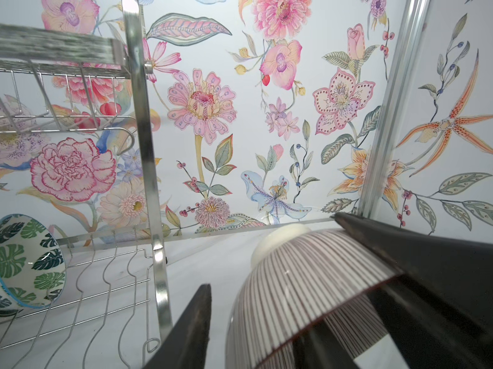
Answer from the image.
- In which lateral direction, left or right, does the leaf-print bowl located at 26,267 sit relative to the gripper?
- left
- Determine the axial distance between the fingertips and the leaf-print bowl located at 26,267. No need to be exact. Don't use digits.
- one hundred sixty-one millimetres
